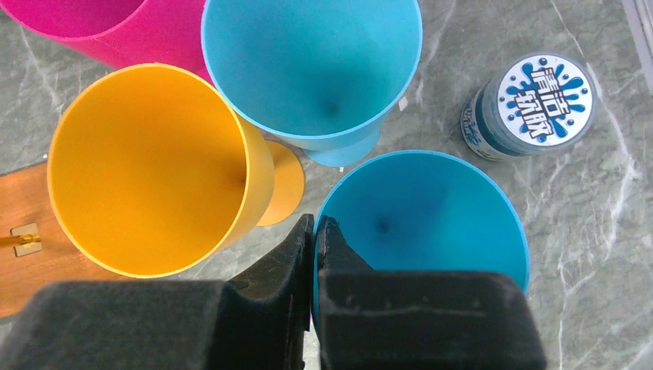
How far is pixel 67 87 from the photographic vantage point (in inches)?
12.22

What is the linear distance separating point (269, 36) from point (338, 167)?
0.145m

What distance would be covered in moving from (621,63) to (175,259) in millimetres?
355

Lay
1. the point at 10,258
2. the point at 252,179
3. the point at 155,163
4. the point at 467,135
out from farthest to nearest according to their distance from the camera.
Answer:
the point at 10,258 → the point at 467,135 → the point at 155,163 → the point at 252,179

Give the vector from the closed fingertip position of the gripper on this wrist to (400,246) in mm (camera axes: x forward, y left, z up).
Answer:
(41, -44, -17)

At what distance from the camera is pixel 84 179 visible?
0.465 ft

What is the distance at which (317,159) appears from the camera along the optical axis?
0.287 meters

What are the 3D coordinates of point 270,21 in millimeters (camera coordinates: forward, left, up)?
(155, 29, 75)

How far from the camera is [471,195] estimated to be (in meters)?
0.139

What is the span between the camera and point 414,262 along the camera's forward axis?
184 millimetres

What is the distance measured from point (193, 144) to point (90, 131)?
6.2 centimetres

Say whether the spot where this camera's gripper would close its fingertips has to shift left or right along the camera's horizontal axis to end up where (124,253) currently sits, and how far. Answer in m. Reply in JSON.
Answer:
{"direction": "left", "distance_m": 0.082}

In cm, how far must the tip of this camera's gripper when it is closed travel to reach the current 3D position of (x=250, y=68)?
7.9

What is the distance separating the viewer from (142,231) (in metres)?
0.159

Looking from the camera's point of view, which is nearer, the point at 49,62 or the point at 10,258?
the point at 10,258

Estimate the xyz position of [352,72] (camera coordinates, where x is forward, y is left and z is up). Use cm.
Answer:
(19.6, -1.2, 6.5)

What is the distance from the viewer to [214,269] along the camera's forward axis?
293 mm

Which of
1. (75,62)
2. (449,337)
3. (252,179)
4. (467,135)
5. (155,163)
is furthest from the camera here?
(75,62)

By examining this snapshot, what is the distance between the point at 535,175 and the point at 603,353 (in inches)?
5.97

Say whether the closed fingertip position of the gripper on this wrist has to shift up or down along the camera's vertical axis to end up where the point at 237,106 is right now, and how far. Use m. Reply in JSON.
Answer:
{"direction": "up", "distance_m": 0.048}

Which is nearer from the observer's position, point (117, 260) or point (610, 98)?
point (117, 260)

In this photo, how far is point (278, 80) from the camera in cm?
17.7

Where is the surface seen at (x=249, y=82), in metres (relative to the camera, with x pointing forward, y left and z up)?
(0.152, 0.038, 0.046)

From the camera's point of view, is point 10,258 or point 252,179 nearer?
point 252,179

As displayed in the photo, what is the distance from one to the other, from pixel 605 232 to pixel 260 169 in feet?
0.938

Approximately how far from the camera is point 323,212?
0.452 ft

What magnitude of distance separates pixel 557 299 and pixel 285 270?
27.9 cm
